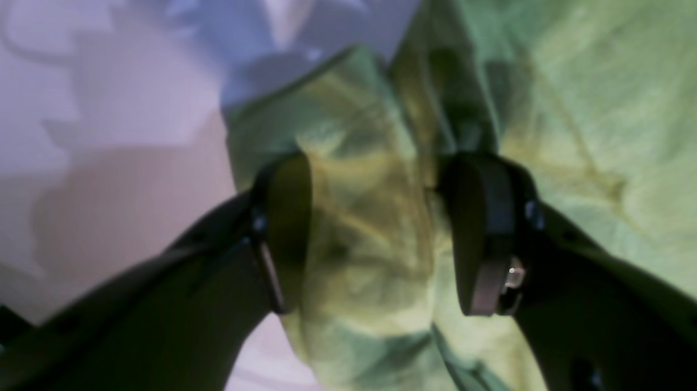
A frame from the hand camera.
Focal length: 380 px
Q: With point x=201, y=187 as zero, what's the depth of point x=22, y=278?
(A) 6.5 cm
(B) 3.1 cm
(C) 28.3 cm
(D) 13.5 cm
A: (A)
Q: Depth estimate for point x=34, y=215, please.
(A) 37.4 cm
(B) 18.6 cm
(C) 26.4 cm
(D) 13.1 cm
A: (B)
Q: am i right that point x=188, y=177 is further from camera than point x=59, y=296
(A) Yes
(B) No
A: (B)
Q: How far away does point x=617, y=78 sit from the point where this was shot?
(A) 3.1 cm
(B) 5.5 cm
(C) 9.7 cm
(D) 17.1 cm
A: (C)
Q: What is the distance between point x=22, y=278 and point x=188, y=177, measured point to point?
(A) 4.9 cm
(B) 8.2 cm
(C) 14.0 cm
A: (C)
